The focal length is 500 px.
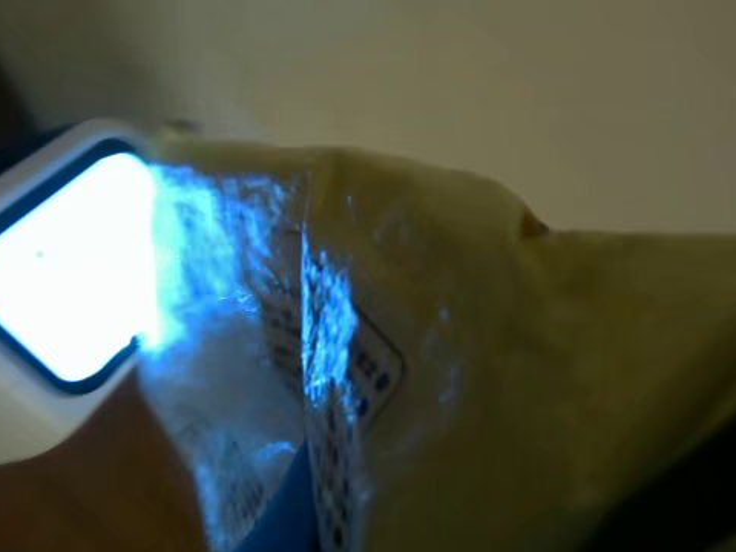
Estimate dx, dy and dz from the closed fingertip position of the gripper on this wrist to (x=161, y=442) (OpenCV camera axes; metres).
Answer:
(-0.129, 0.073, 0.219)

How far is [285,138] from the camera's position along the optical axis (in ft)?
0.738

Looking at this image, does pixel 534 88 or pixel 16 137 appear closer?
pixel 534 88

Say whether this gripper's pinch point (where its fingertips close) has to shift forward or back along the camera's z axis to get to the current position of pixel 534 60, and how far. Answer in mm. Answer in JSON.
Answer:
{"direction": "forward", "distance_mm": 89}

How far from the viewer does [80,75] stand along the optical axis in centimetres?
23.1

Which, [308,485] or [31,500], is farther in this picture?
[31,500]

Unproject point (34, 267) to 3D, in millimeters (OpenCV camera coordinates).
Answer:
(-116, -3, 167)

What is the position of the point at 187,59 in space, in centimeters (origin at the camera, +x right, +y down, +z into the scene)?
(-7.9, -9.5, 21.4)

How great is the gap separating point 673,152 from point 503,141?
6.2 centimetres

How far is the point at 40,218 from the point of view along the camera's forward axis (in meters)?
0.167

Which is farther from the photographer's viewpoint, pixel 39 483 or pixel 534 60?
pixel 39 483

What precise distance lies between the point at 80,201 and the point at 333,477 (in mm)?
157

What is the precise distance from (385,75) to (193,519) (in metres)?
0.311

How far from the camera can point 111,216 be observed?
0.187m

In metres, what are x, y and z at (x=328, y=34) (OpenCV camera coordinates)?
(-0.016, -0.095, 0.195)

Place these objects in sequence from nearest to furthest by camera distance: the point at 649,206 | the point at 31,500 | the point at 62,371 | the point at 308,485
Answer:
1. the point at 308,485
2. the point at 62,371
3. the point at 649,206
4. the point at 31,500

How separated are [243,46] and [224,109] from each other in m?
0.030

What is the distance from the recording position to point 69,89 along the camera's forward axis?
0.778ft

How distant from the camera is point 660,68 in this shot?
6.94 inches

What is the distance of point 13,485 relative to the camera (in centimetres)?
22.2

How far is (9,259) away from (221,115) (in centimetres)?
10.8

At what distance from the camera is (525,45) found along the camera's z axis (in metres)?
0.182

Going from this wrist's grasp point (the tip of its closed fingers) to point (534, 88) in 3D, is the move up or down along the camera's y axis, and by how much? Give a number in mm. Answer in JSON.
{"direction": "up", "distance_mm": 105}

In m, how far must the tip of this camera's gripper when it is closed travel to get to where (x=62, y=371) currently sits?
0.138

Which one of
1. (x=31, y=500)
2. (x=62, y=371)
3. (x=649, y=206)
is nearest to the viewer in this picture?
(x=62, y=371)

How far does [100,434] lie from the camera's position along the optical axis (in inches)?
10.61

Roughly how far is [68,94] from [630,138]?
25.6 centimetres
